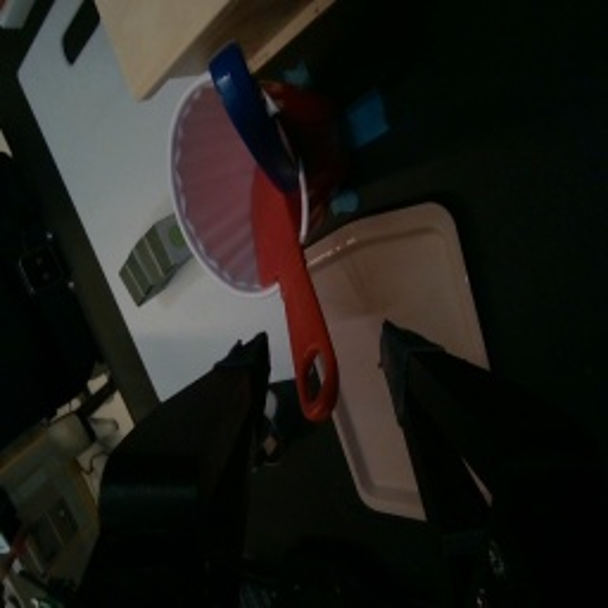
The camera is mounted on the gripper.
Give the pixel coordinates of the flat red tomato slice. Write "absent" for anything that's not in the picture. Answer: absent
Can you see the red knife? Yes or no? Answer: Yes
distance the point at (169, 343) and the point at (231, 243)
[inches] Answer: 11.7 inches
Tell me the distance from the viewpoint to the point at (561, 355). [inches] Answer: 10.0 inches
